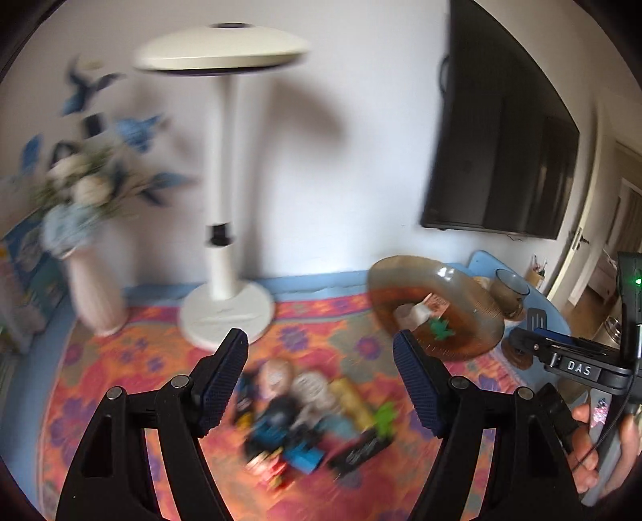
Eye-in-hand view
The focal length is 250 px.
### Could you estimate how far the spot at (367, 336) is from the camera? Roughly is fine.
roughly 15in

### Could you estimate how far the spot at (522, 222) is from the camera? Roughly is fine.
roughly 22in

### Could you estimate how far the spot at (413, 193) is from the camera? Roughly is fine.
roughly 20in

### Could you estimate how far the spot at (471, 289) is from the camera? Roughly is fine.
roughly 17in

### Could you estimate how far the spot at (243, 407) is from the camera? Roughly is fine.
roughly 10in

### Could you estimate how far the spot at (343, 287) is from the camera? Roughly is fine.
roughly 19in

